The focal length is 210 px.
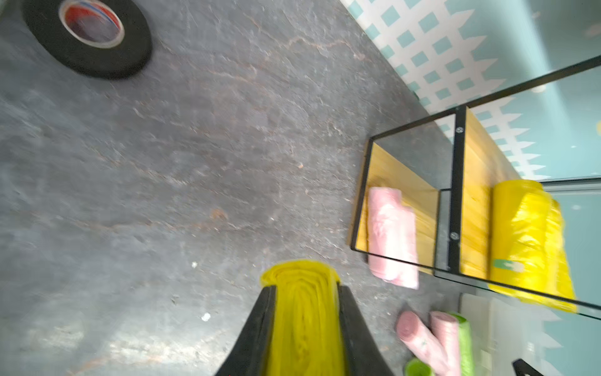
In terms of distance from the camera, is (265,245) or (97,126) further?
(265,245)

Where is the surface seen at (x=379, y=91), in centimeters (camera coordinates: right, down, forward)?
(17.1, -19.0, 46.7)

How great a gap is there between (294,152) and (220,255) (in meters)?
0.17

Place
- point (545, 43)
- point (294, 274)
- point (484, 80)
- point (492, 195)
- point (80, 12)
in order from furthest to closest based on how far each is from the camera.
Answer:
point (484, 80), point (545, 43), point (492, 195), point (80, 12), point (294, 274)

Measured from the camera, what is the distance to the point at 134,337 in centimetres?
20.8

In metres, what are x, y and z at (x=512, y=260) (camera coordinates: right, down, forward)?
(0.247, 0.086, 0.247)

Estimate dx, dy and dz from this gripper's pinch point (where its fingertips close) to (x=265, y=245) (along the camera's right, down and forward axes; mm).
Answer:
(-52, 31, 196)

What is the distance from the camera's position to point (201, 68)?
0.873ft

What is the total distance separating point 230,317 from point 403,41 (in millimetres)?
599

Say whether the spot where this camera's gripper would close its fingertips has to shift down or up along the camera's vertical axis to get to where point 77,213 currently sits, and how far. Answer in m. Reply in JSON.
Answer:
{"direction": "up", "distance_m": 0.023}

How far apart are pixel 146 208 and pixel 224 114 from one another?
13.8cm

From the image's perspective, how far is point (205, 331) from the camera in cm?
24.2

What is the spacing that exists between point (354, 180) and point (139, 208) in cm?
32.4

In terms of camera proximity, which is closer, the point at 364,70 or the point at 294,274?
the point at 294,274

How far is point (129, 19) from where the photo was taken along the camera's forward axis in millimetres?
213

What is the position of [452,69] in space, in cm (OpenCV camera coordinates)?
(35.4, -25.0, 49.5)

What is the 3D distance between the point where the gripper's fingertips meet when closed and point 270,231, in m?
0.21

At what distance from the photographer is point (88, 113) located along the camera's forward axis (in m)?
0.20

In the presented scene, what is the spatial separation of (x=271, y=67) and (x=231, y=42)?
0.06 metres

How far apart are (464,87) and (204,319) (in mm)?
694

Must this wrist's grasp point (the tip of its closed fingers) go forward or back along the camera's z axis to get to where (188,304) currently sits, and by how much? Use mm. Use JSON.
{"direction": "forward", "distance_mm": 140}

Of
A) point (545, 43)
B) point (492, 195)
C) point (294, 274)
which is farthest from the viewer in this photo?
point (545, 43)

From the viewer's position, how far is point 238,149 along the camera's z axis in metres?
0.28

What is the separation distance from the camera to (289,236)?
0.31 m

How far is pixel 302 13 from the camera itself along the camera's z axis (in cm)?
36.5

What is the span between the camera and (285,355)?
0.07m

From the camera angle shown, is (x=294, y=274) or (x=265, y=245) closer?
(x=294, y=274)
